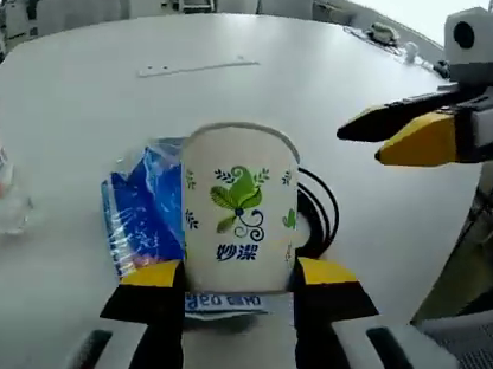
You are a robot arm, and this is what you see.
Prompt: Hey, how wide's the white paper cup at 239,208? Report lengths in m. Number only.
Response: 0.050

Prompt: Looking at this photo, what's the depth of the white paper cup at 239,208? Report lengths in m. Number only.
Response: 0.095

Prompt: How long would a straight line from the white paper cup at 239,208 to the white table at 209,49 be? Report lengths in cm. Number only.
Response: 61.5

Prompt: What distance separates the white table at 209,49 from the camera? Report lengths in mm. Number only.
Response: 626

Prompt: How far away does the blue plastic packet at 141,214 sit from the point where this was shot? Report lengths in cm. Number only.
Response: 21.0

